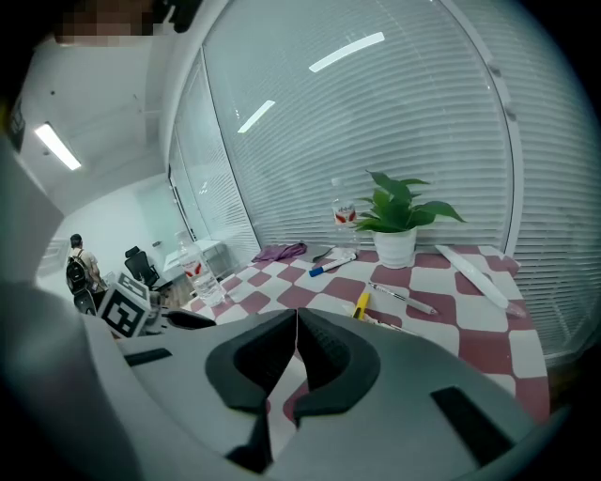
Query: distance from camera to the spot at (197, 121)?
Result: About 80.5 cm.
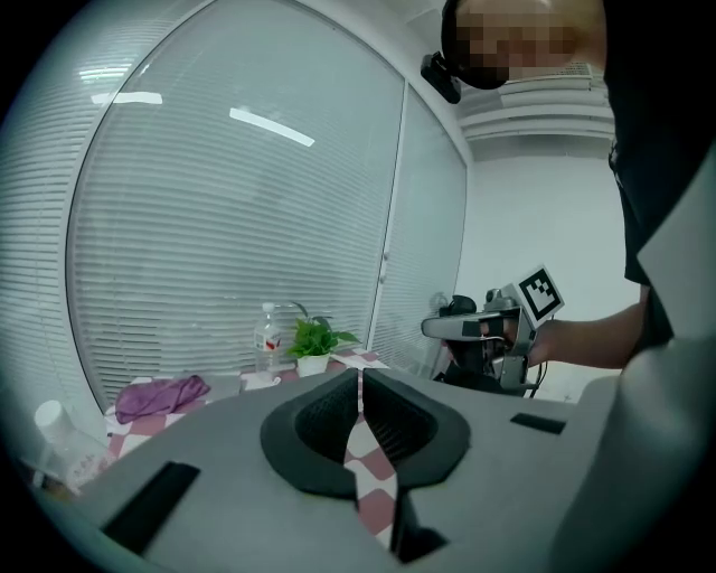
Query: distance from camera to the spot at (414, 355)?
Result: About 120.3 cm.
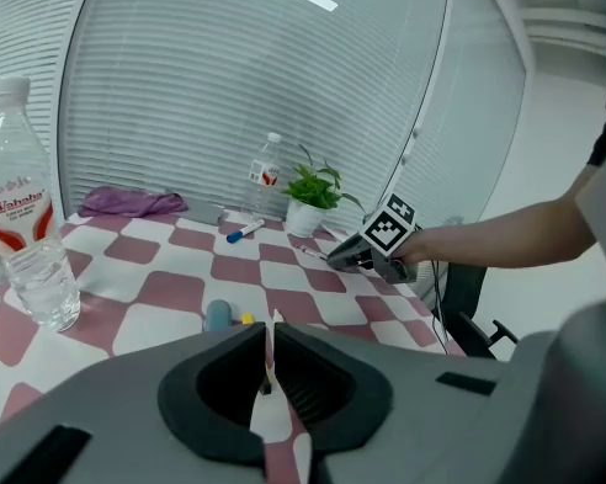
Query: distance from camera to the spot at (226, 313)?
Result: About 20.0 cm.
